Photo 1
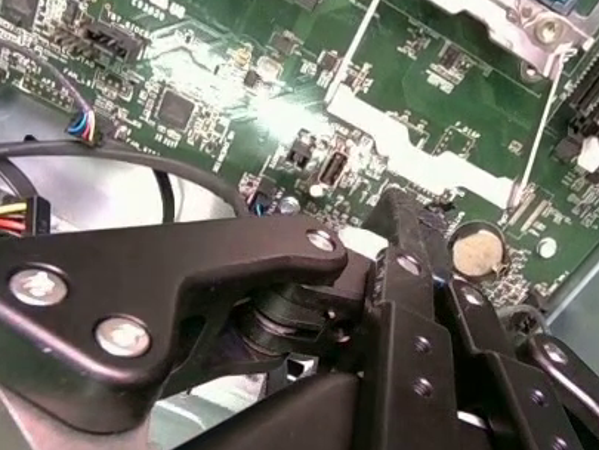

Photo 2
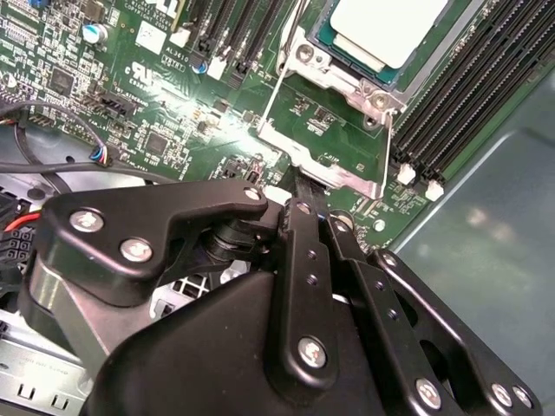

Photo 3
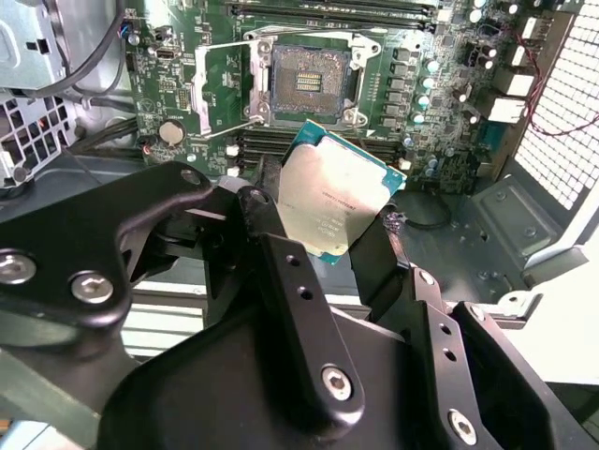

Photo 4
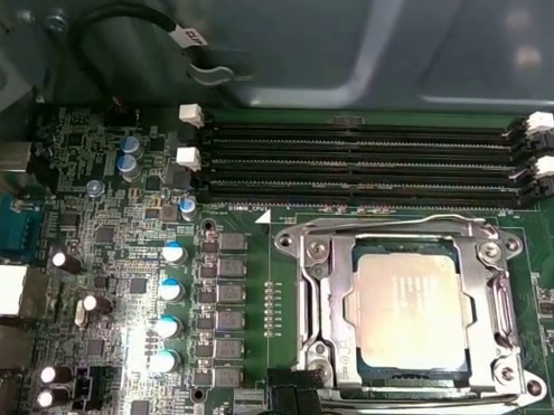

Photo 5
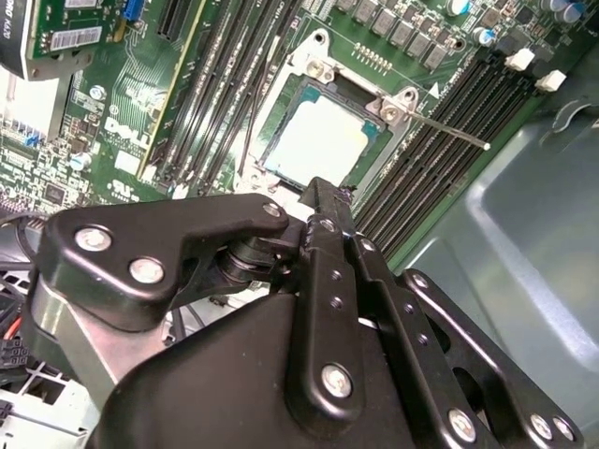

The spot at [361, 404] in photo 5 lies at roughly 6.0 cm from the camera.
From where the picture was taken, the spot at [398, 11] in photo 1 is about 19.1 cm away.
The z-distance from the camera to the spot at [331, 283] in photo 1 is 11.4 cm.
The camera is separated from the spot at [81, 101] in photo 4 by 19.7 cm.
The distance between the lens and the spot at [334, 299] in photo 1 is 11.2 cm.
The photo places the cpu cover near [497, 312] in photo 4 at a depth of 17.1 cm.
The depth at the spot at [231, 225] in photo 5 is 9.4 cm.
